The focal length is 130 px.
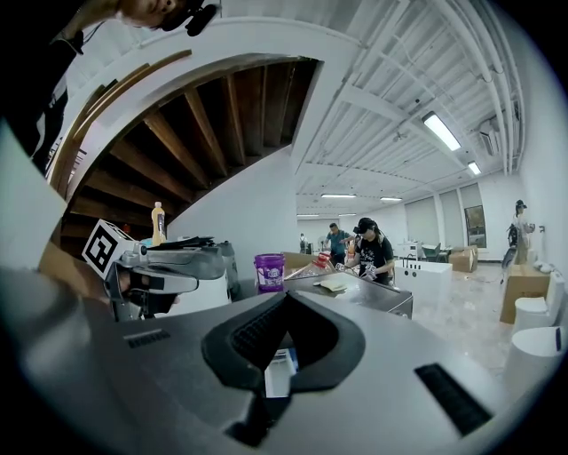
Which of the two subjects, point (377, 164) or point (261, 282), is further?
point (377, 164)

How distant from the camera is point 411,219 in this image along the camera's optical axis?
3818mm

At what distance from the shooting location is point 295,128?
159.1 cm

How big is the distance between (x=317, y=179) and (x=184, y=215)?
306.4cm

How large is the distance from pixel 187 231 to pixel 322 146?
2439 millimetres

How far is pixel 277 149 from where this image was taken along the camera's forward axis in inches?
69.38

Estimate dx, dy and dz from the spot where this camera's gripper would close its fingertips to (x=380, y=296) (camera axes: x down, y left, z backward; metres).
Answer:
(0.224, -0.376, -0.329)

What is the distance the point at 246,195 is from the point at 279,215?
51.5 centimetres

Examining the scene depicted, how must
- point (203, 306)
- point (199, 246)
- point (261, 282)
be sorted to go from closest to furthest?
point (203, 306), point (199, 246), point (261, 282)

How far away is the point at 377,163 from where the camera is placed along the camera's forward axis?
8.268 ft

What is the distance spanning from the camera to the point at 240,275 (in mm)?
1639

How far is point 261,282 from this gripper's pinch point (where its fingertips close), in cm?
60.8

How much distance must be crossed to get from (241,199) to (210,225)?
51.9 centimetres

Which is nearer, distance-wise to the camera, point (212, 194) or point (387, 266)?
point (387, 266)

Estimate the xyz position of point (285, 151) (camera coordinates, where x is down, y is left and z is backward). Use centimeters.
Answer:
(-113.5, 2.9, -187.3)

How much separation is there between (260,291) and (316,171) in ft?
9.561

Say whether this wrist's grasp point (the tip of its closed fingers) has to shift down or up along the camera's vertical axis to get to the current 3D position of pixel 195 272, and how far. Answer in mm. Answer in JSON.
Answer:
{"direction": "down", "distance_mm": 109}

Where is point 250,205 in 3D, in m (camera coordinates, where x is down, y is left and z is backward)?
(-0.274, 0.478, -1.708)

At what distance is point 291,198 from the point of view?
1.881 metres

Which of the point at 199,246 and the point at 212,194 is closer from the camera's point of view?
the point at 199,246

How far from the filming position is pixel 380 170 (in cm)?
282.9

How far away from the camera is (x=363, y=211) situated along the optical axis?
541.5cm

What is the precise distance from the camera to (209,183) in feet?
4.999

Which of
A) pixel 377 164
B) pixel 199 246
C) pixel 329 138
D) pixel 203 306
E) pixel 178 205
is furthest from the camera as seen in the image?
pixel 377 164

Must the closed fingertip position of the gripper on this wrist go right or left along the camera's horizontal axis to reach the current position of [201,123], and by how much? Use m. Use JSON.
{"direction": "left", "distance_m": 0.614}

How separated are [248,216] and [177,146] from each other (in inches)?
43.03

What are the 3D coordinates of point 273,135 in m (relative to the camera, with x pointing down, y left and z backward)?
(-1.143, 0.169, -1.491)
